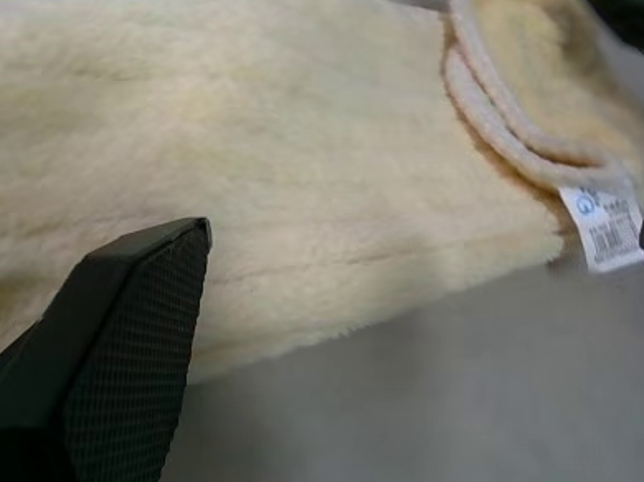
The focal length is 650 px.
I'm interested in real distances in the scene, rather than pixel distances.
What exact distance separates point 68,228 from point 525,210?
0.515ft

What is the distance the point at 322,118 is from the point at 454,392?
0.085 m

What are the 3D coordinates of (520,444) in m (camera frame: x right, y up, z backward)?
(0.055, -0.056, -0.180)

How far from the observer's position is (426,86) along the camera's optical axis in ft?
0.761

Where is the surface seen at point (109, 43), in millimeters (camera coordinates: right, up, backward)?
(-50, 47, -153)

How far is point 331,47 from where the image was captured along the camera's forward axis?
21.0 cm

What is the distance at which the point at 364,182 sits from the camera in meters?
0.185

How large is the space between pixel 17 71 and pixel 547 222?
17.9cm

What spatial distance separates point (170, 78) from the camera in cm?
16.0

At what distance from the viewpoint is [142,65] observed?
156mm

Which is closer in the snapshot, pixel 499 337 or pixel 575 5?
pixel 499 337

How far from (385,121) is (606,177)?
9.5cm

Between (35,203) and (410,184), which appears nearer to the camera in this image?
(35,203)

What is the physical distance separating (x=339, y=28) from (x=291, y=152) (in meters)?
0.071

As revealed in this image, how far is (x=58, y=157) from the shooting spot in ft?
0.438

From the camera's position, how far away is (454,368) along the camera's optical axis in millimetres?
181

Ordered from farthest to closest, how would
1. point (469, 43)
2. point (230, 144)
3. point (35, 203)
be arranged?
point (469, 43) > point (230, 144) > point (35, 203)

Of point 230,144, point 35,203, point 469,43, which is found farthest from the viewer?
point 469,43

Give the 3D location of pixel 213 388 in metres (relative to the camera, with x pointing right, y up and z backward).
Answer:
(-0.022, -0.030, -0.139)

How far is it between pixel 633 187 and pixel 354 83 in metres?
0.129

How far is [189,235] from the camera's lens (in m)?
0.099

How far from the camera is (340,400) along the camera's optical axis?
0.155 m

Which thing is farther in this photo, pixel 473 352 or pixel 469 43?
pixel 469 43
